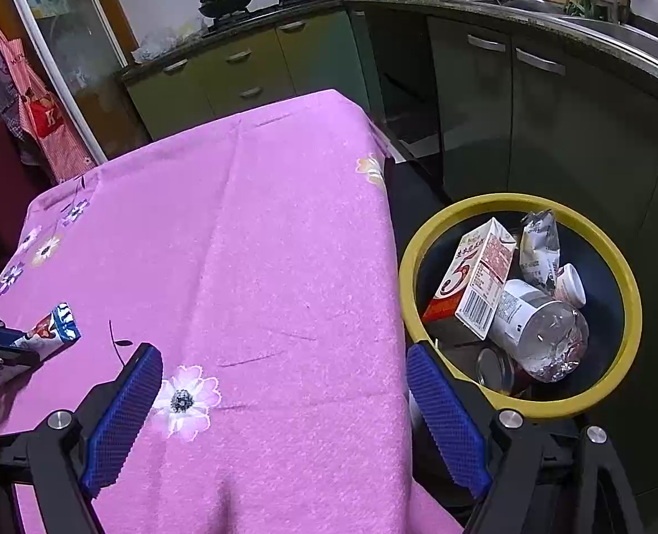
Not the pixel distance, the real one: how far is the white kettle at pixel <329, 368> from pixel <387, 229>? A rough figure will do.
Not found
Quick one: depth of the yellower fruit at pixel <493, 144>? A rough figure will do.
Not found
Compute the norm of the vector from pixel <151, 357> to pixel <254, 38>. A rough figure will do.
Around 185 cm
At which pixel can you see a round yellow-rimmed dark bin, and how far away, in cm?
<413, 253>, 30 cm
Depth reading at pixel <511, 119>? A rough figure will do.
Around 68 cm
